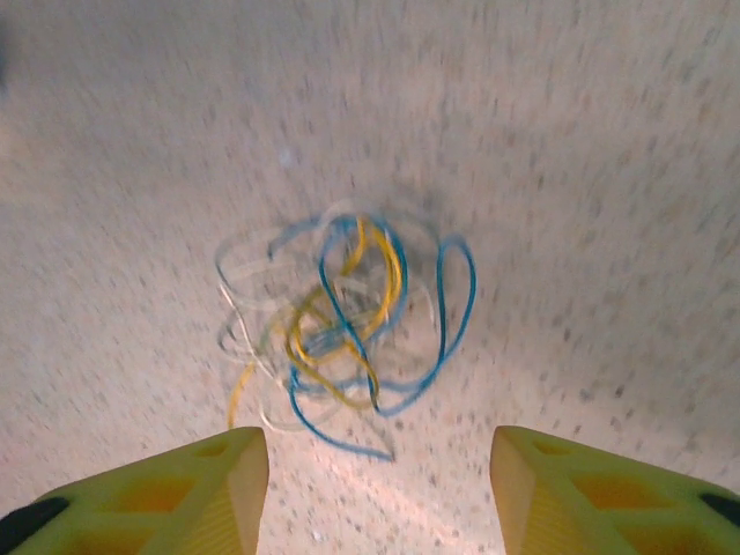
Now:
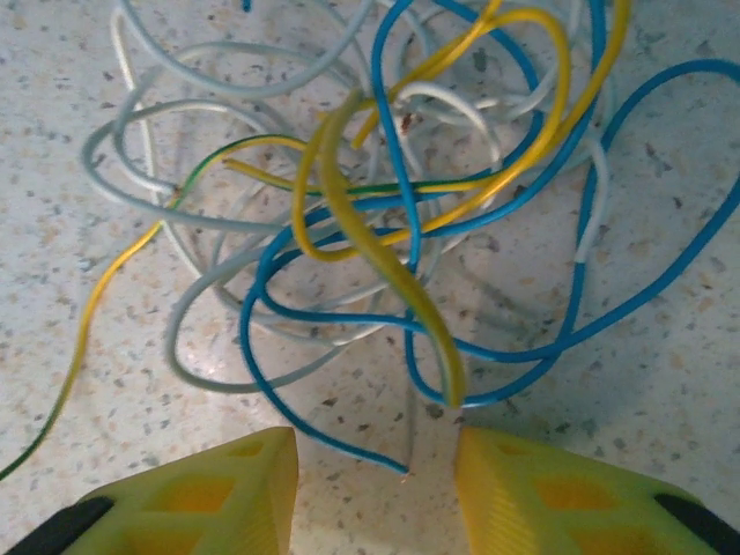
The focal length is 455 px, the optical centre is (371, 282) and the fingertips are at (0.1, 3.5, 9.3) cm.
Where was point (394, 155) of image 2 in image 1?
[337, 311]
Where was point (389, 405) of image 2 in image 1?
[378, 427]
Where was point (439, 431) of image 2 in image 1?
[404, 436]
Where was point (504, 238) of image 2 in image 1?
[410, 329]
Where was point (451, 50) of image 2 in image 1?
[350, 261]
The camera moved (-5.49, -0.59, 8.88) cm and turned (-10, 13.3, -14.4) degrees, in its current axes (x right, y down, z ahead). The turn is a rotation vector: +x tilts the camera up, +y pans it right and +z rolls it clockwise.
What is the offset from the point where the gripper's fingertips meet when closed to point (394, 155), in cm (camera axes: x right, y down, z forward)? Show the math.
Same point in image 1: (337, 311)
Lens distortion: small
With the camera's turn undone = (337, 311) rotated by (10, -13.3, 14.4) degrees = (231, 208)
Parallax in x = 231 - 394 = -163 px
Pixels from centre = 231 - 371 = -140 px
Depth = (focal length · move right - pixels from centre · move ahead) / parallax = (455 · (-5.49) - (-140) · 8.88) / (-163) = (-2497.95 - (-1243.2)) / (-163) = -1254.75 / (-163) = 7.7 cm
Right of the camera = (x - centre x) · depth / focal length = (394 - 371) · 7.7 / 455 = 0.4 cm
Down from the camera = (y - centre y) · depth / focal length = (155 - 282) · 7.7 / 455 = -2.1 cm
From the fingertips = (right, down, depth) - fingertips = (0.4, -2.1, 7.7) - (0.1, 3.5, 9.3) = (0.3, -5.6, -1.6) cm
Between the fingers? no
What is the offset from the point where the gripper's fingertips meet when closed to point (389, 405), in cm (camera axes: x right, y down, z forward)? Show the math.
Same point in image 1: (378, 427)
Lens distortion: small
With the camera's turn undone = (378, 427) rotated by (10, -13.3, 14.4) degrees = (247, 331)
Parallax in x = 247 - 389 = -142 px
Pixels from centre = 247 - 371 = -124 px
Depth = (focal length · move right - pixels from centre · move ahead) / parallax = (455 · (-5.49) - (-124) · 8.88) / (-142) = (-2497.95 - (-1101.12)) / (-142) = -1396.83 / (-142) = 9.8 cm
Right of the camera = (x - centre x) · depth / focal length = (389 - 371) · 9.8 / 455 = 0.4 cm
Down from the camera = (y - centre y) · depth / focal length = (405 - 282) · 9.8 / 455 = 2.6 cm
From the fingertips = (right, down, depth) - fingertips = (0.4, 2.6, 9.8) - (0.1, 3.5, 9.3) = (0.3, -0.9, 0.5) cm
Between the fingers? maybe
